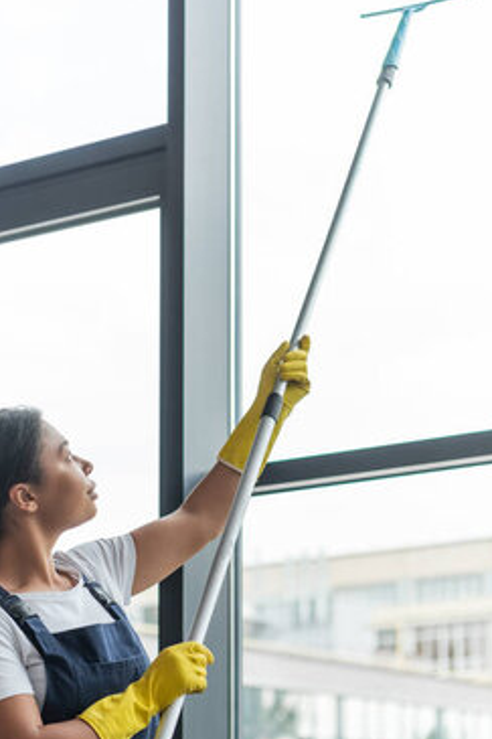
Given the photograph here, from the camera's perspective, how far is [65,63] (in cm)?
283

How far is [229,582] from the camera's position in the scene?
242cm

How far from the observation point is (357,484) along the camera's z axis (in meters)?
2.37

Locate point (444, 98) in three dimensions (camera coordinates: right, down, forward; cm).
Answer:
(30, -40, 242)

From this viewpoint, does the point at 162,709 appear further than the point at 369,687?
No

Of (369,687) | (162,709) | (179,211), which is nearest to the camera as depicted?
(162,709)

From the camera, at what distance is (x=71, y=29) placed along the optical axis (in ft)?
9.30

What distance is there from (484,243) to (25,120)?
93 centimetres

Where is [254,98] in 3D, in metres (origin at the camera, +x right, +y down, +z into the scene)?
(0.01, -0.44, 2.61)

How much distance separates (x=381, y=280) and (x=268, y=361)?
226 mm

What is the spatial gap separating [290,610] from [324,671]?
42 cm

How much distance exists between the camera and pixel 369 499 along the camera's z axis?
2.74 metres

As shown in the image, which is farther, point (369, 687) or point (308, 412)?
point (369, 687)

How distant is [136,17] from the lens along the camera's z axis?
2769 mm

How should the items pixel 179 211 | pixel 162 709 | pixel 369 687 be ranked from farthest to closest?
pixel 369 687, pixel 179 211, pixel 162 709

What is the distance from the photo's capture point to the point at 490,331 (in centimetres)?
230

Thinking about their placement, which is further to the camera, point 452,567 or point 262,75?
point 452,567

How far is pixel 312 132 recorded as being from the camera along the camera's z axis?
2.54m

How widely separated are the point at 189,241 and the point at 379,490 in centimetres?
48

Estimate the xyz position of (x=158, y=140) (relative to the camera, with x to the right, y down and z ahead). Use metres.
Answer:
(-0.14, -0.37, 2.62)

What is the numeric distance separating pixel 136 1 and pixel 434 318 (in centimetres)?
84

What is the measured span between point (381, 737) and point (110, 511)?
439 centimetres

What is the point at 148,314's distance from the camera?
2.61 metres
